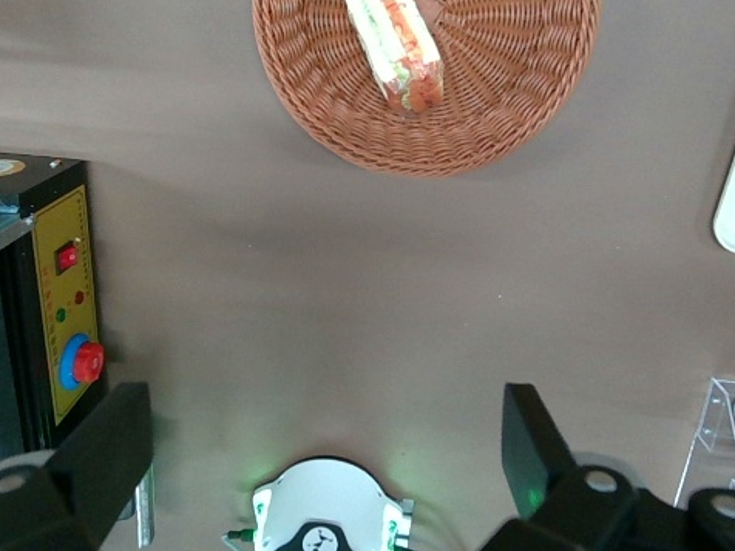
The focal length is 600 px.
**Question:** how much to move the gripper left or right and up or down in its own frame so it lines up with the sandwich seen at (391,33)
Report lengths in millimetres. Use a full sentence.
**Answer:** The alignment correction needed for the sandwich seen at (391,33) in the gripper's own frame is 26 mm right and 130 mm up.

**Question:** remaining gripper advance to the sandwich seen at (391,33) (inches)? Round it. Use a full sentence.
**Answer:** The sandwich seen at (391,33) lies ahead of the gripper tips, along the gripper axis, by 13 in.

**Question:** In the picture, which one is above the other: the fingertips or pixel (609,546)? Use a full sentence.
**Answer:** In the picture, the fingertips are above pixel (609,546).

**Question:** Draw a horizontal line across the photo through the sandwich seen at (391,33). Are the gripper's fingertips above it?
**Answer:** No.

